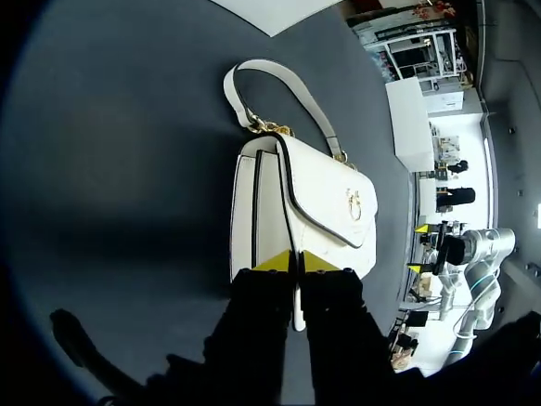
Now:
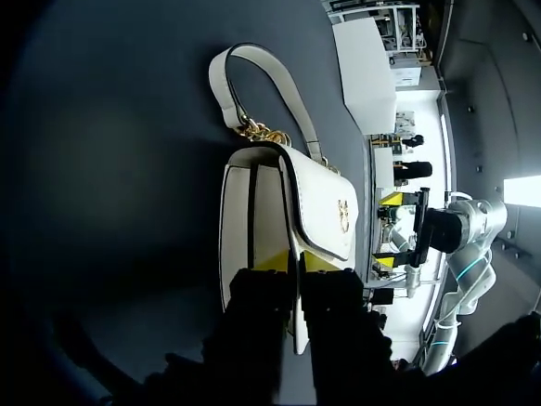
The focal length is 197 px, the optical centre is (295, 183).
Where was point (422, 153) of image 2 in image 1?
[466, 179]
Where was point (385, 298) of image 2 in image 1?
[419, 321]
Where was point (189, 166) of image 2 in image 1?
moved
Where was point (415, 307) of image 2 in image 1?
[446, 331]
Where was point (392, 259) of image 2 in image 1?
[419, 268]
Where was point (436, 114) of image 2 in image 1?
[480, 138]
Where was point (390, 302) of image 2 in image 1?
[422, 324]
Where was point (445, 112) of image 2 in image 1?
[488, 135]
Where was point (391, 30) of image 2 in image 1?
[432, 55]
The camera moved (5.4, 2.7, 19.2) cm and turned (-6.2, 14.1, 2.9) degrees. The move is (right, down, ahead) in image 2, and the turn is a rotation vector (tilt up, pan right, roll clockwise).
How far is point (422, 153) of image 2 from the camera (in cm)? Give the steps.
Same point in image 1: (466, 179)
Lens distortion: too large to triangulate
Depth by eye ~ 418.8 cm
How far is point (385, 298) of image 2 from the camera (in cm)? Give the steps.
Same point in image 1: (419, 321)
Lens distortion: too large to triangulate
Depth by eye ~ 173.6 cm
